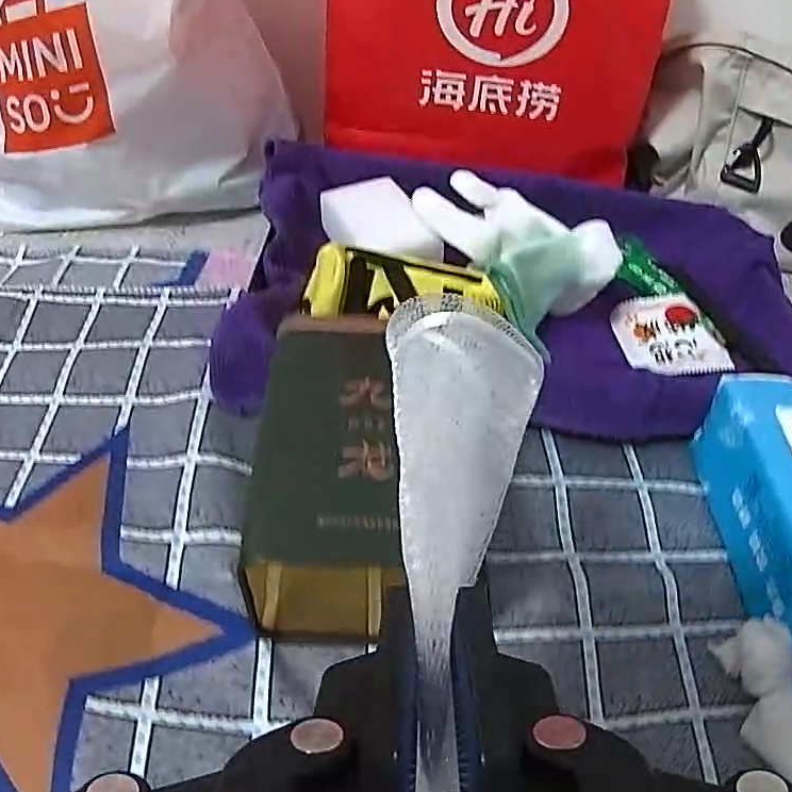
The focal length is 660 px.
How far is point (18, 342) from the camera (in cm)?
32.1
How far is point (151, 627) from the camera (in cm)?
23.1
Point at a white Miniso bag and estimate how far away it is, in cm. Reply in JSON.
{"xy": [91, 11], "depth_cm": 25.9}
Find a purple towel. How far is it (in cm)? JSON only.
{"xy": [612, 394], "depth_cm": 30.0}
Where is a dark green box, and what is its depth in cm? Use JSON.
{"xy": [325, 490], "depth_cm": 21.1}
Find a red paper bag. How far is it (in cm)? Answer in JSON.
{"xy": [506, 0], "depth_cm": 34.7}
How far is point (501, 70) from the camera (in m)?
0.386
